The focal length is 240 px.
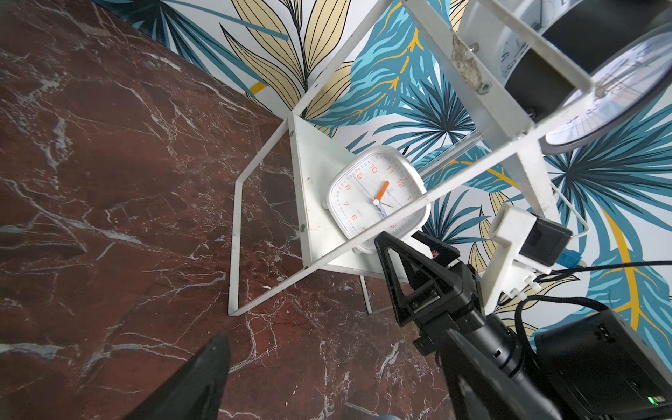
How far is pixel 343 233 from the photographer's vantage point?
253mm

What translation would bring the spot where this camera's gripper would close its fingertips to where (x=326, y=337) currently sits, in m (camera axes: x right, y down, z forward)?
(-0.015, 0.145, 0.287)

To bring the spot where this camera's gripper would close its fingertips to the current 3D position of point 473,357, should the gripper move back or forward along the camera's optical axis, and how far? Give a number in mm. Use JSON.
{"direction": "back", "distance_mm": 20}

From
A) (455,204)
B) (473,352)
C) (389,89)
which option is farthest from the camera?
(455,204)

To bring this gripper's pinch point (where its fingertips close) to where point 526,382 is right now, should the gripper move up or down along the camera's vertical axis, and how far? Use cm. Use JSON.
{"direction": "down", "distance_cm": 8.7}

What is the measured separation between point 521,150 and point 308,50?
52.3 centimetres

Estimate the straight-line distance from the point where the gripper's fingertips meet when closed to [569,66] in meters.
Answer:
0.160

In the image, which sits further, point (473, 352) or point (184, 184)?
point (184, 184)

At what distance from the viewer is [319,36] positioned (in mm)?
510

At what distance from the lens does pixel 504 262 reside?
196 mm

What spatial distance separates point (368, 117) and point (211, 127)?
0.451 metres

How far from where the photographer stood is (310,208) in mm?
242

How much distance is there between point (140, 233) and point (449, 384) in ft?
1.064

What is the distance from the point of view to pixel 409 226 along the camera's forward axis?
0.256 metres

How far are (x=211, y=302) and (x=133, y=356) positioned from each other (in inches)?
3.20

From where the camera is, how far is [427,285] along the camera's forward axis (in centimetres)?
20.9

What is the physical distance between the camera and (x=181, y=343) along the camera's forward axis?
249 mm

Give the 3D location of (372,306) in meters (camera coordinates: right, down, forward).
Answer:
(0.078, 0.194, 0.501)

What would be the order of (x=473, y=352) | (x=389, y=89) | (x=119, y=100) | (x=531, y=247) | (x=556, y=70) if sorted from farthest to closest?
1. (x=389, y=89)
2. (x=119, y=100)
3. (x=531, y=247)
4. (x=556, y=70)
5. (x=473, y=352)

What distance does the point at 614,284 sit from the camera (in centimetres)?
55.3

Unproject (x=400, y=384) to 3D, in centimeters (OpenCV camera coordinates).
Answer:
(12.6, 31.6, 45.1)

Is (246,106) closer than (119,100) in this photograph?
No

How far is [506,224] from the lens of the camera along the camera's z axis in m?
0.196

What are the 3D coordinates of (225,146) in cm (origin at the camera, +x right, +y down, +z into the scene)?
(-19.8, -10.7, 42.5)

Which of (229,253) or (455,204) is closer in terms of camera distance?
(229,253)

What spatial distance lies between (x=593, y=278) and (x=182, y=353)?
0.863 metres

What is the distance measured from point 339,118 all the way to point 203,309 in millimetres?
571
